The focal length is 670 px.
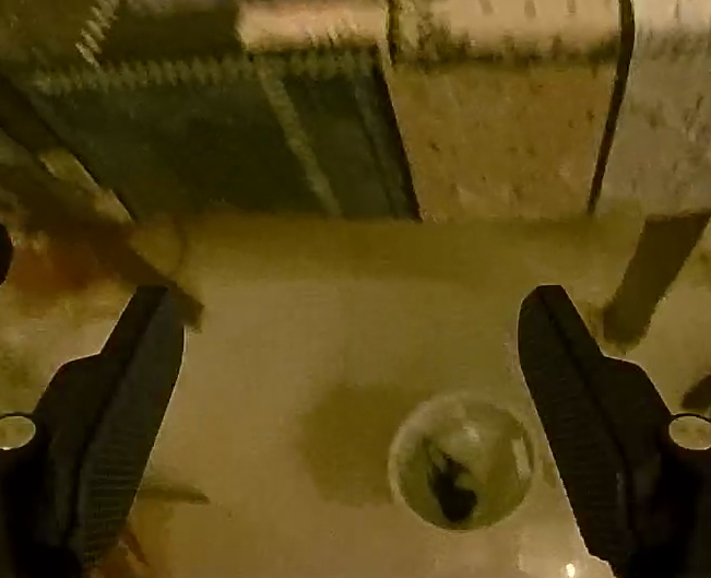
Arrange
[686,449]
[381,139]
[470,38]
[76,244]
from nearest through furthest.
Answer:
[686,449], [470,38], [381,139], [76,244]

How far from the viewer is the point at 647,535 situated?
7.2cm

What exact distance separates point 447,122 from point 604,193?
143 millimetres

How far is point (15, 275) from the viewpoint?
1065 mm

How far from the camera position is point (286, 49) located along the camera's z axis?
33.6cm

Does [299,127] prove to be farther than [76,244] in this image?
No

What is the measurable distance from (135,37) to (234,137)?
0.308ft

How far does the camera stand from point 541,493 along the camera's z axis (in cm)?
87.7

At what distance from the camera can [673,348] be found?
0.91m

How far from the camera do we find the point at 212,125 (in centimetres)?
41.1

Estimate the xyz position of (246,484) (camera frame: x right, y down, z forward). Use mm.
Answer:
(-157, 295, 960)

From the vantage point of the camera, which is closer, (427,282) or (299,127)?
(299,127)

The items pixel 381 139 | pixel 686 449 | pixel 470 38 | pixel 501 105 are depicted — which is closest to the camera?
pixel 686 449

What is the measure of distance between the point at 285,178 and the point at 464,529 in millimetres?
506

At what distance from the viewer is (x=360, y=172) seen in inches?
17.66

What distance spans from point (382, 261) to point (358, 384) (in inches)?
7.64

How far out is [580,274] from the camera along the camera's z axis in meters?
0.97

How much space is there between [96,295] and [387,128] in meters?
0.84

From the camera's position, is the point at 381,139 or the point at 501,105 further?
the point at 381,139

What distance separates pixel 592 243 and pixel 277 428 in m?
0.54

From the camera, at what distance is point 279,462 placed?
0.96 m

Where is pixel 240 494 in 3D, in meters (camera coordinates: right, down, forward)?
(-0.165, 0.310, 0.957)

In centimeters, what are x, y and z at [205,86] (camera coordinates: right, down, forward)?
(-8.8, -11.6, 37.1)
